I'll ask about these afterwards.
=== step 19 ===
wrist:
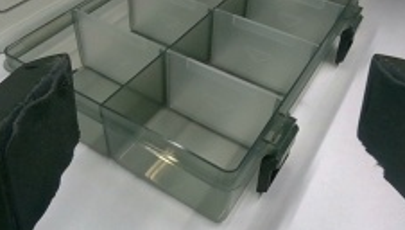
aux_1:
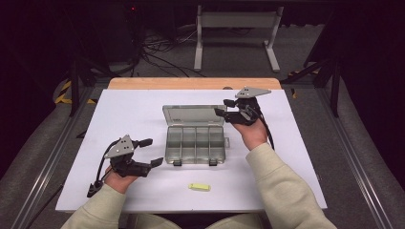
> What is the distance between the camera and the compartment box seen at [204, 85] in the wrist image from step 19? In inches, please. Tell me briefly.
Looks like 7.7 inches.
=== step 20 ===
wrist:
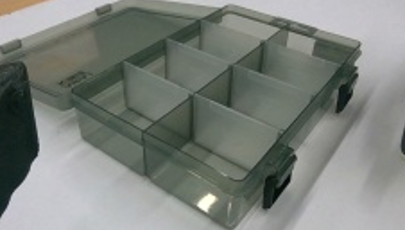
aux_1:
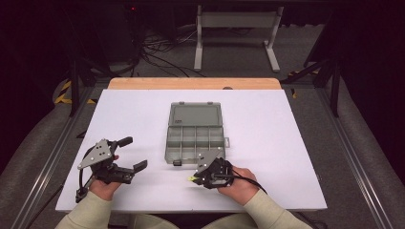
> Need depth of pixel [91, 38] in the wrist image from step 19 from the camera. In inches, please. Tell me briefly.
8.6 inches or so.
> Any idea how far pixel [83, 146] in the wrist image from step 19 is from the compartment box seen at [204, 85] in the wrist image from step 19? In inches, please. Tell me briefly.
Roughly 2.8 inches in a straight line.
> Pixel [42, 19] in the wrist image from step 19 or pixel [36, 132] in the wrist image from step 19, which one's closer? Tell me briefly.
Pixel [36, 132] in the wrist image from step 19, I think.
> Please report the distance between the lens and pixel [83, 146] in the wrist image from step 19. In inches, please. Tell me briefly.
The depth is 7.9 inches.
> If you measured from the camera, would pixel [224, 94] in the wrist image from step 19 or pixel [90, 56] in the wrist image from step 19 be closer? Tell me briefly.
Pixel [224, 94] in the wrist image from step 19 is closest.
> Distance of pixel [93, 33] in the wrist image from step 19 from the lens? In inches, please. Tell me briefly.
The depth is 8.5 inches.
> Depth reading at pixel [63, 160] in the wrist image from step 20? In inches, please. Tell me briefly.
It's about 10.1 inches away.
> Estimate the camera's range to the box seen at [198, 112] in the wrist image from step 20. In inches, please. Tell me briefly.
About 10.1 inches.
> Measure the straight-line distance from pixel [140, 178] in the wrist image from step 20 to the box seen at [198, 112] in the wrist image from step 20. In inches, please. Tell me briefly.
Roughly 2.2 inches.
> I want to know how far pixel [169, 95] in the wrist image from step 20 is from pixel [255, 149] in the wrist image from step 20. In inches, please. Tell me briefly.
My estimate is 2.7 inches.
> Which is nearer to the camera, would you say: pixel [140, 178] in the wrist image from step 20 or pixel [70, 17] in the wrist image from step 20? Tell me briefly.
Looks like pixel [140, 178] in the wrist image from step 20.
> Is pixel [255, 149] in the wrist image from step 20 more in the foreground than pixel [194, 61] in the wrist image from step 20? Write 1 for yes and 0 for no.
1
